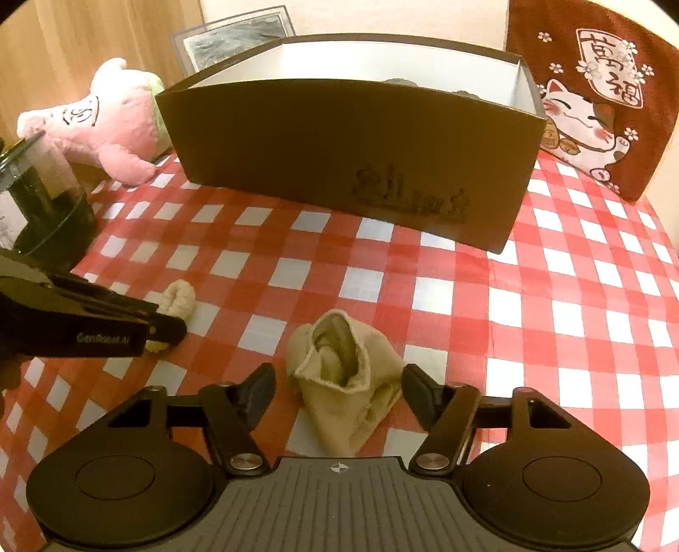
camera proximity the point at (554, 379) vs the point at (328, 191):
point at (554, 379)
depth to the point at (444, 347) (cm):
19
the point at (243, 449) z-depth (cm):
6
camera-to-point at (481, 177) distance (cm):
18
farther one between the point at (305, 535) and the point at (440, 302):
point at (440, 302)
